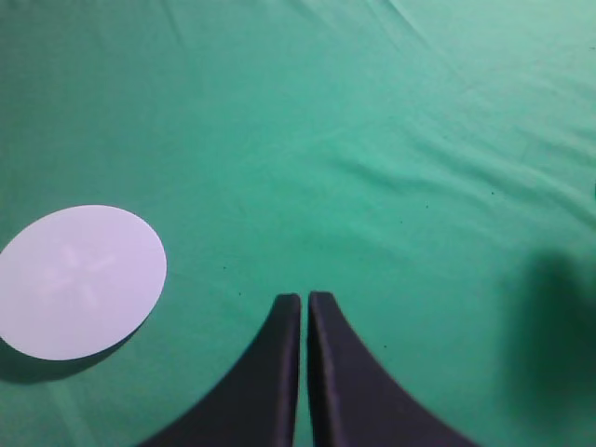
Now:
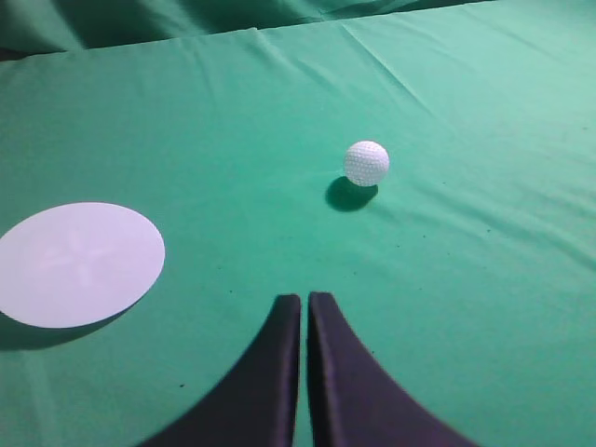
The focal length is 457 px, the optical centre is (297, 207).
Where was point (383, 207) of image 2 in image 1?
[383, 175]
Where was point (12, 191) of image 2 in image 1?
out of view
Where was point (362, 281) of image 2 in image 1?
[368, 268]
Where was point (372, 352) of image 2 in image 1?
[384, 346]
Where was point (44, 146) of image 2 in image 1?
[12, 134]
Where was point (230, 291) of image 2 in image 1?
[238, 294]
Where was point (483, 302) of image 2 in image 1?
[488, 278]
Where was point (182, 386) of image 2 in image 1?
hidden
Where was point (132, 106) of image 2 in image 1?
[96, 68]
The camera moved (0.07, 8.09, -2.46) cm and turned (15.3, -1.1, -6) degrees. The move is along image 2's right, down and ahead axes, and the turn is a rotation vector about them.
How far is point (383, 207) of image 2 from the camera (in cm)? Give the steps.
Same point in image 1: (383, 175)
Lens distortion: small
With the camera's turn undone = (383, 175) rotated by (-15.3, 1.1, 6) degrees = (390, 308)
Parallax in y = 308 - 207 = 101 px
Pixels from centre = 308 - 207 = 101 px
Depth = (focal length * move down - pixels from centre * move ahead) / parallax = (457 * 8.09 - 101 * (-2.46)) / 101 = (3697.13 - (-248.46)) / 101 = 3945.59 / 101 = 39.1 cm
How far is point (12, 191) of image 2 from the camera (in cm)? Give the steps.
Same point in image 1: out of view, so can't triangulate
Depth ~ 40.2 cm
